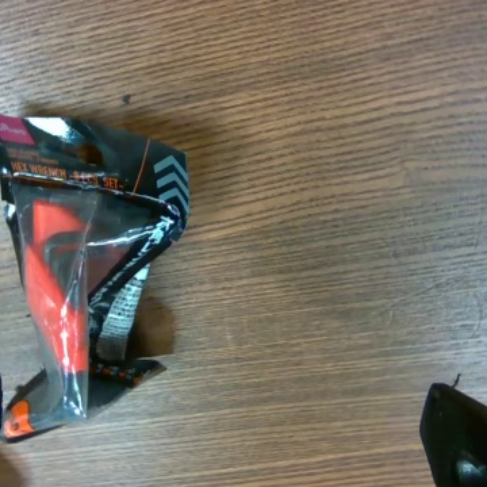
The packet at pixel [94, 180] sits 9 centimetres from the gripper's fingertips.
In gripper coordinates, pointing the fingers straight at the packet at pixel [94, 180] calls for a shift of 4 centimetres left and 3 centimetres up.
